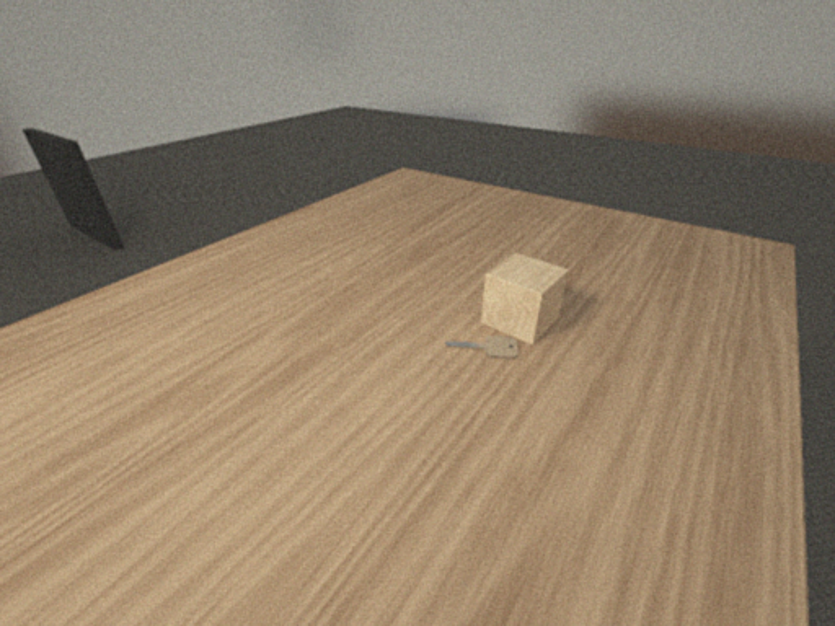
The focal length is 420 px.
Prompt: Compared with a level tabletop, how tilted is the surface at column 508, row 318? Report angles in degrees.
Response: approx. 90°

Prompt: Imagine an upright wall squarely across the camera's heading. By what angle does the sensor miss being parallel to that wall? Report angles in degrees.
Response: approx. 35°

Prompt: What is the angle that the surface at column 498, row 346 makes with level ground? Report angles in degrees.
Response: approx. 1°

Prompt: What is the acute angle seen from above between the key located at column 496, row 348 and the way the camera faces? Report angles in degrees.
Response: approx. 83°

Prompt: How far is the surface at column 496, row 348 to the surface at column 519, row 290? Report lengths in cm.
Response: approx. 5 centimetres

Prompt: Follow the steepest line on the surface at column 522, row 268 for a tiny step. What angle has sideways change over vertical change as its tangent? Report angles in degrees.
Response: approx. 90°

